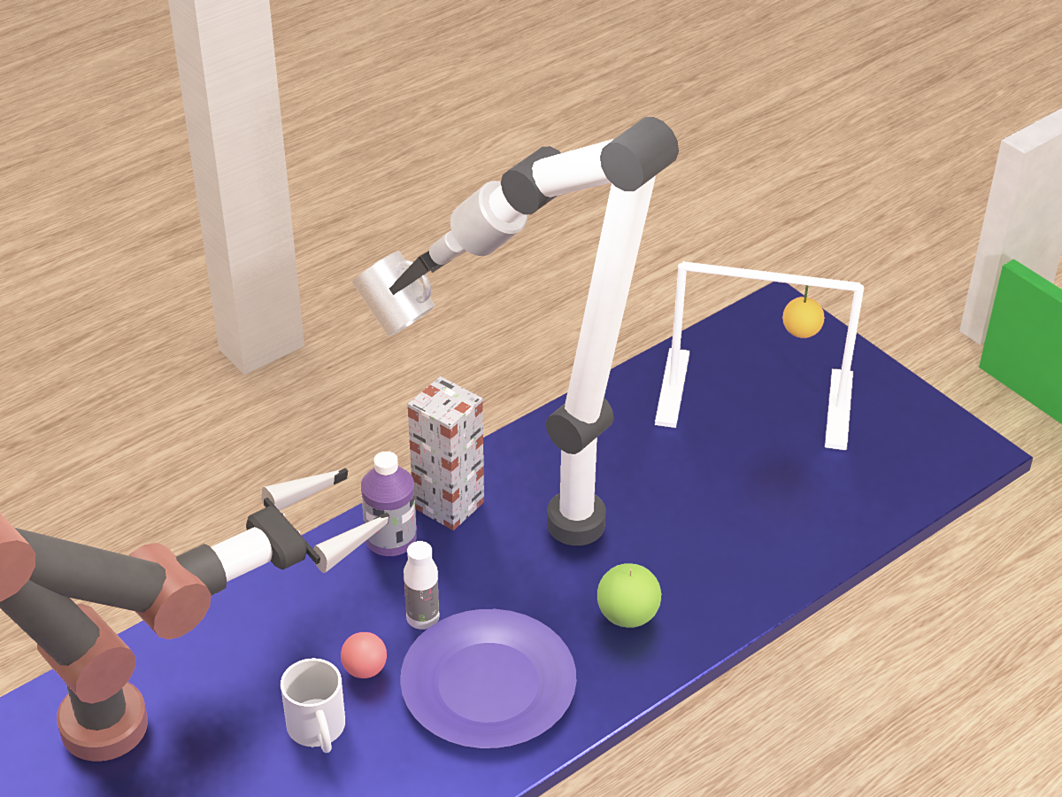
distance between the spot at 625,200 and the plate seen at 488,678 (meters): 0.6
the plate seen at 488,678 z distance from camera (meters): 2.3
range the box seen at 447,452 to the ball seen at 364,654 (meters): 0.3
